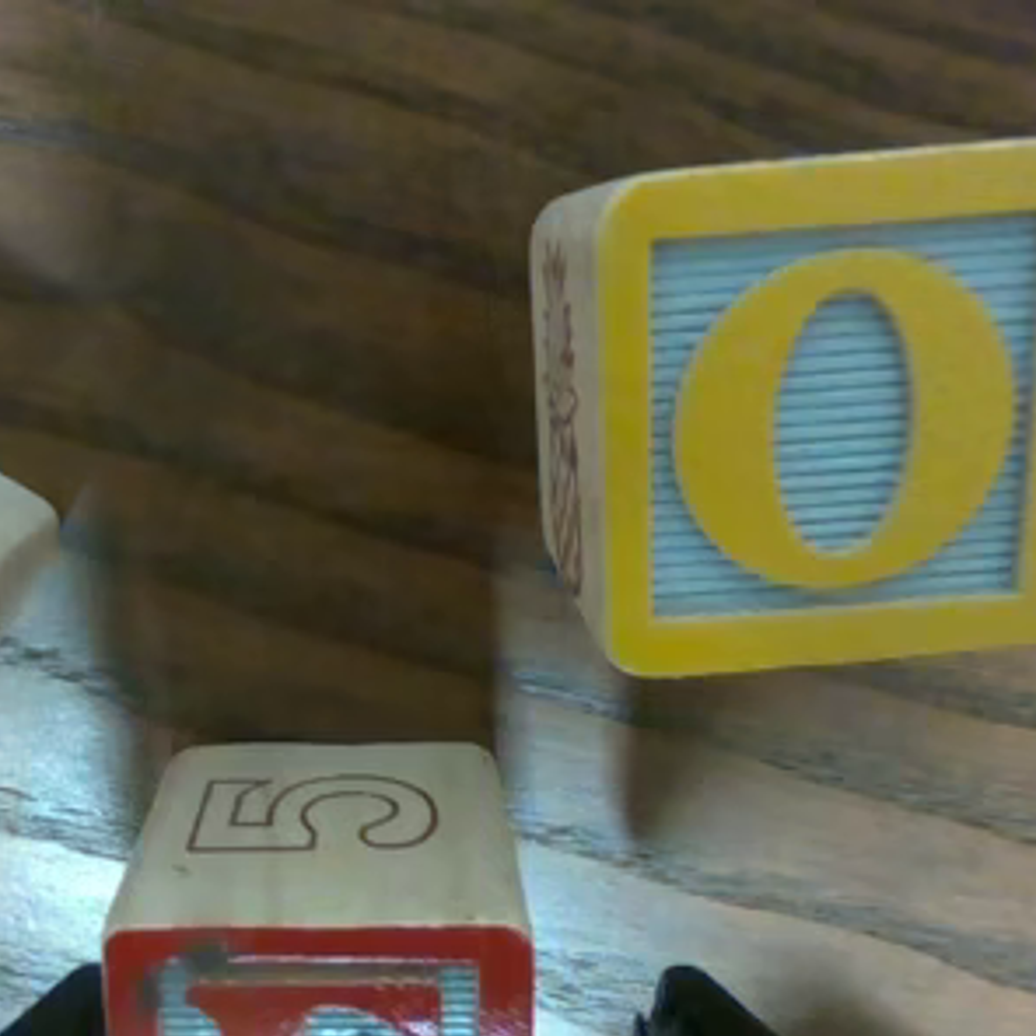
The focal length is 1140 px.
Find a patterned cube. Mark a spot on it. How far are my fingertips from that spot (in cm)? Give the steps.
Where the fingertips would meet: pixel (365, 1033), depth ≈ 9.5 cm
Patterned cube: pixel (316, 932), depth ≈ 7.7 cm
Forward = object depth − fingertip depth = 7.7 − 9.5 = -1.8 cm
Right of the fingertips ≈ -0.3 cm
Down from the fingertips ≈ -1.3 cm
Distance = √(forward² + right² + down²) = √((-1.8)² + (-0.3)² + (-1.3)²) = 2.2 cm
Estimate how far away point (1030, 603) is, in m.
0.070
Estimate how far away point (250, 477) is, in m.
0.098
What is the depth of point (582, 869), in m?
0.110
